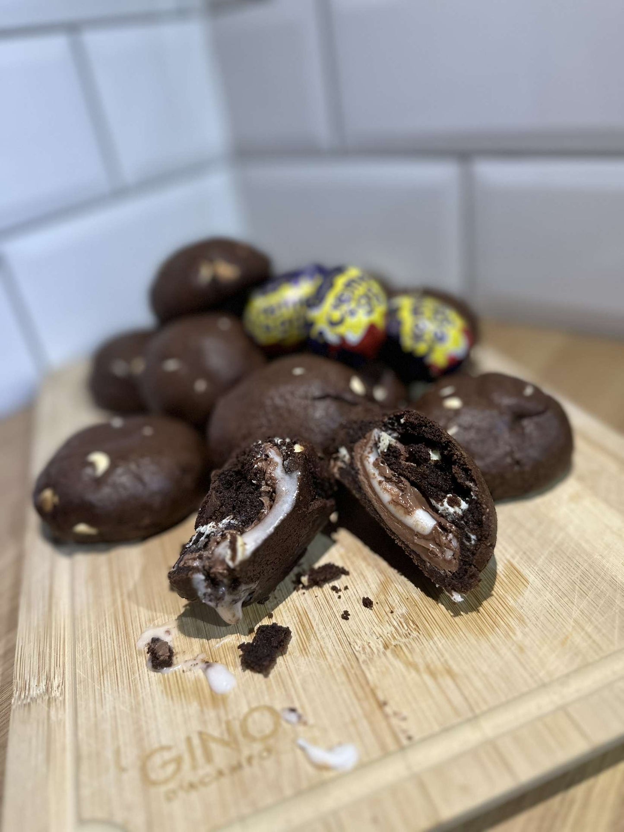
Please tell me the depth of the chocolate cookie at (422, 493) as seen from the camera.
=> 31.7cm
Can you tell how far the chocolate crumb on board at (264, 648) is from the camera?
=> 29.6cm
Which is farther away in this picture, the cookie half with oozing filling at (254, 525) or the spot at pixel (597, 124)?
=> the spot at pixel (597, 124)
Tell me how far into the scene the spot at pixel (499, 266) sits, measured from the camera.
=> 46.7cm
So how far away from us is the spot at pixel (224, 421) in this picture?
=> 36.4cm
